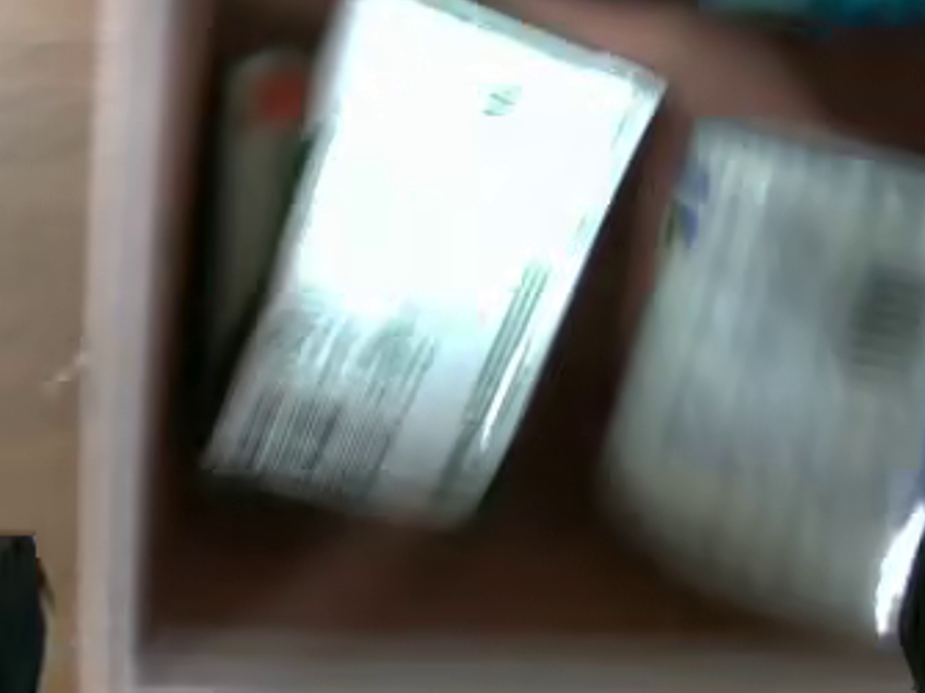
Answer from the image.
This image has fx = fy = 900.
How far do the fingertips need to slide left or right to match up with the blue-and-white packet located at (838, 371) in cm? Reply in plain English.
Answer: 7 cm to the right.
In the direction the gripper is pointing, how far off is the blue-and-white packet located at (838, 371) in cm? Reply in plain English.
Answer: About 7 cm, forward only.
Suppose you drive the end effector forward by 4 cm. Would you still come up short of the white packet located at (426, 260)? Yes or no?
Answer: yes
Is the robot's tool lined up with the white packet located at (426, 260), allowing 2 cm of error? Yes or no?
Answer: yes
